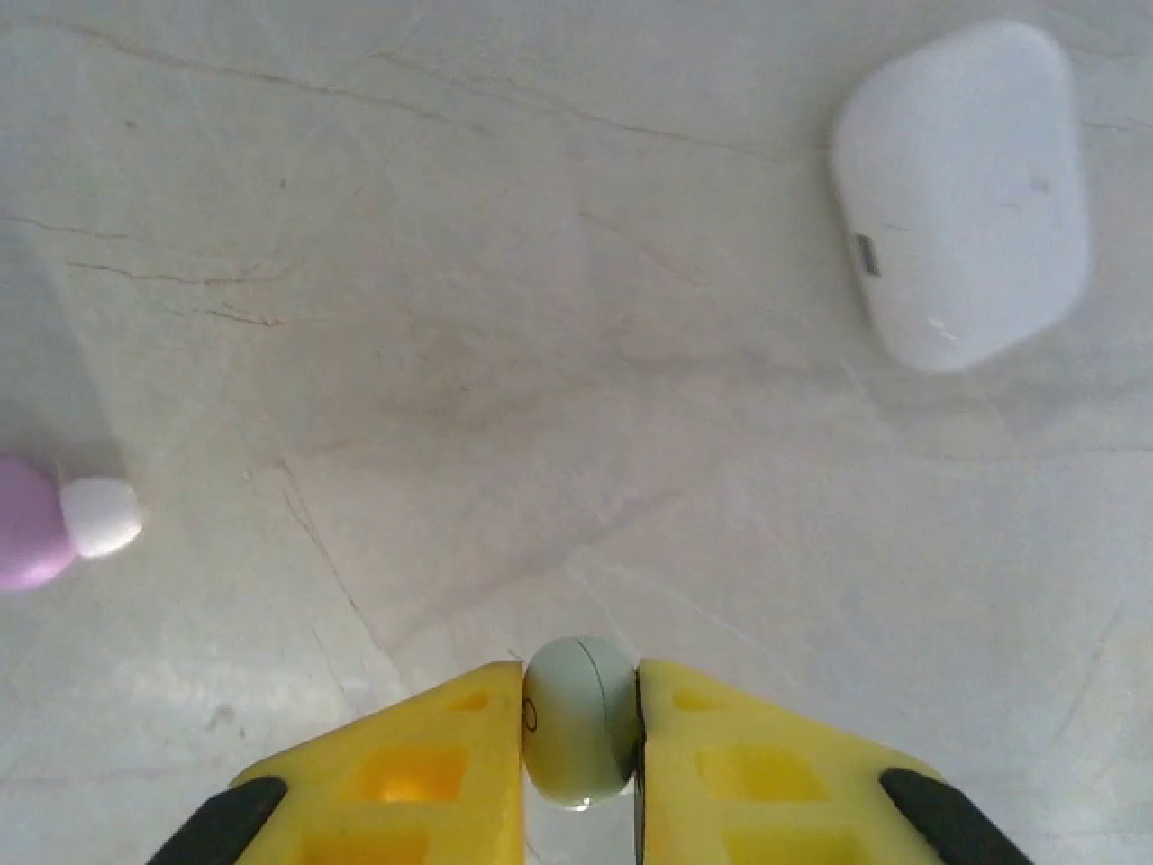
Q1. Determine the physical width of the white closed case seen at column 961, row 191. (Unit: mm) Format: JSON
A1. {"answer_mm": 44}

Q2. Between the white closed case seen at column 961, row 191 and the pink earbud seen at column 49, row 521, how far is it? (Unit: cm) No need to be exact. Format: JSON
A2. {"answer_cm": 16}

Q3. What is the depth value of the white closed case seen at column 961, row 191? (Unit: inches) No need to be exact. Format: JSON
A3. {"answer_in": 5}

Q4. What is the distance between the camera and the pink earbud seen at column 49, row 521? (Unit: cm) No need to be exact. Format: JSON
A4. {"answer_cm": 10}

